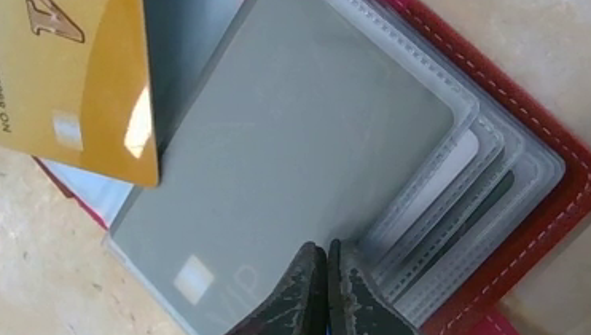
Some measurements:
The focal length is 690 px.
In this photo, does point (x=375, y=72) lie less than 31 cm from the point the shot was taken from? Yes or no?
yes

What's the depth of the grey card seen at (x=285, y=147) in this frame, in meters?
0.153

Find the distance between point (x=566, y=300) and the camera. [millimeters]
147

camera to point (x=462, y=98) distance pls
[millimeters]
132

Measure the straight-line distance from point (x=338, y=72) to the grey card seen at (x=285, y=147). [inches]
0.8

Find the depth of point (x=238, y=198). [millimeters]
161

